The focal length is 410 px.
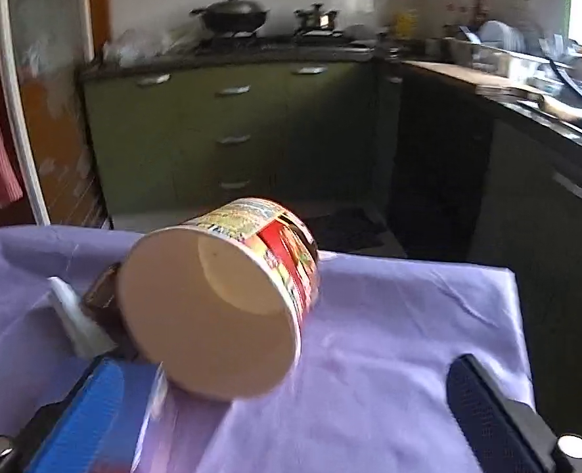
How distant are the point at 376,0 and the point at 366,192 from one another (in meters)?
1.095

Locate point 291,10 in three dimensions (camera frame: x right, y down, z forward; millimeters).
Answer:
(10, -1192, 1907)

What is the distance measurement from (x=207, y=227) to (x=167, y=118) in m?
1.569

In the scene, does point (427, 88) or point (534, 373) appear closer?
point (534, 373)

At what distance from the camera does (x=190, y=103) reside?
1.627m

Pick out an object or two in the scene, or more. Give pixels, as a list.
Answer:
- bowl (217, 305)

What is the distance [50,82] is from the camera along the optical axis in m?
1.244

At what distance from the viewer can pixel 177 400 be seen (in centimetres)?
27.5

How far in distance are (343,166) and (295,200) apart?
0.275 m

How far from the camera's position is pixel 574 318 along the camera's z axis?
65.6 cm

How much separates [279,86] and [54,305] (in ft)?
4.901

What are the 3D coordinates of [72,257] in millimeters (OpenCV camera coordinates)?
(-241, 21, 402)

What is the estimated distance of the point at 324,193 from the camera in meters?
1.908

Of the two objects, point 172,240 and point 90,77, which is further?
point 90,77

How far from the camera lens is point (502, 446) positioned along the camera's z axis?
0.074m

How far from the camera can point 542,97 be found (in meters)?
0.688

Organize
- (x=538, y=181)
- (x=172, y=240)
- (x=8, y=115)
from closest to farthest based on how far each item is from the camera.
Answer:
(x=172, y=240)
(x=538, y=181)
(x=8, y=115)

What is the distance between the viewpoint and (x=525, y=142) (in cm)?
77.8
